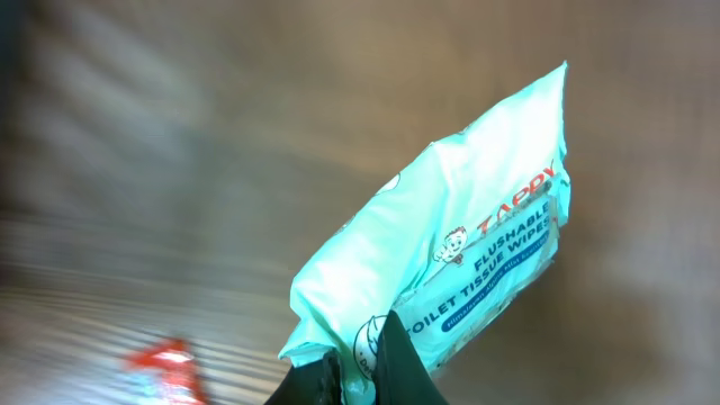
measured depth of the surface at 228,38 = 19 cm
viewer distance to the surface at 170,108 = 19 cm
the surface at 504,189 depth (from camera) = 11 cm
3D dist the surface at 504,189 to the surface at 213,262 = 16 cm
